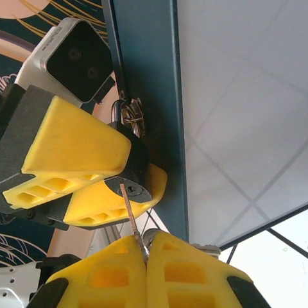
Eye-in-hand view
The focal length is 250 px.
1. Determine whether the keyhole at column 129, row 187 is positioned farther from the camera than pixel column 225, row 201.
no
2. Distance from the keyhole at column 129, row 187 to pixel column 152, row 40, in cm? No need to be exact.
around 6cm
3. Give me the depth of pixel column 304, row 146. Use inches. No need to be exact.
around 6in
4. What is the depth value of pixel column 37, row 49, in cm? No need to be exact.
around 16cm
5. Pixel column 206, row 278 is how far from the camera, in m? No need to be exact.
around 0.06m
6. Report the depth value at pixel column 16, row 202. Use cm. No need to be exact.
around 11cm
